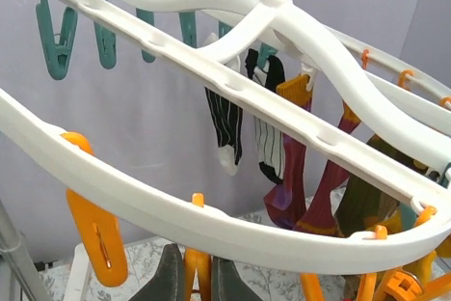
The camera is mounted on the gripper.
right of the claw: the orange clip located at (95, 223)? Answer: no
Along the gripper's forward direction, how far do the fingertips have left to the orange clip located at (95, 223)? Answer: 19 mm
